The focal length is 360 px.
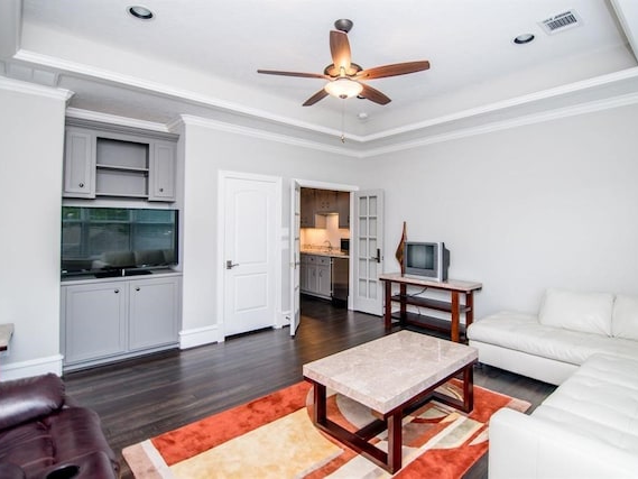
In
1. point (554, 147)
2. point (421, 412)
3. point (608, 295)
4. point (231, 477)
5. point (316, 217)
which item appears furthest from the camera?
point (316, 217)

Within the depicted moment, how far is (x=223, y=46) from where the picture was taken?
3304 mm

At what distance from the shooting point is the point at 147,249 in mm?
4280

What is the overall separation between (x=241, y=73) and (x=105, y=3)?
1394 millimetres

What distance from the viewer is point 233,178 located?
4764 millimetres

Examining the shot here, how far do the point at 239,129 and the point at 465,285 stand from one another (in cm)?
358

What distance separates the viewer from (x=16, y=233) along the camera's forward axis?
343 cm

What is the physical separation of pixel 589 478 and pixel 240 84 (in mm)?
4374

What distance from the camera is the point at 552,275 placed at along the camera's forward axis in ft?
13.4

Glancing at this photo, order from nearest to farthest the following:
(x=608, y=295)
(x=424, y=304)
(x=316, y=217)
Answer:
(x=608, y=295) < (x=424, y=304) < (x=316, y=217)

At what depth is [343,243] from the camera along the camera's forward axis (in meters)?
7.42

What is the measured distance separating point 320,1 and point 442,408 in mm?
3254

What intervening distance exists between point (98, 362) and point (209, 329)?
1191mm

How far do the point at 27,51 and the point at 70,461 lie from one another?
3116mm

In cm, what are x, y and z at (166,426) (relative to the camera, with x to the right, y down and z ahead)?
(-111, 137, 264)

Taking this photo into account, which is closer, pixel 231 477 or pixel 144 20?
pixel 231 477

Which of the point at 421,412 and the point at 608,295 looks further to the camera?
the point at 608,295

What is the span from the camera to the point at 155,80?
3.57 m

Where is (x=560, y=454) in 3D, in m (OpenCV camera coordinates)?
(0.99, 0.88, 1.43)

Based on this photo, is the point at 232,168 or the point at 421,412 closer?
the point at 421,412

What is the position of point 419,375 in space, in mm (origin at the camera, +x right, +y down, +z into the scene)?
(685, 918, 2392)

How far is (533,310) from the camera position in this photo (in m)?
4.22

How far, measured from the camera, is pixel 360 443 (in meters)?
2.34
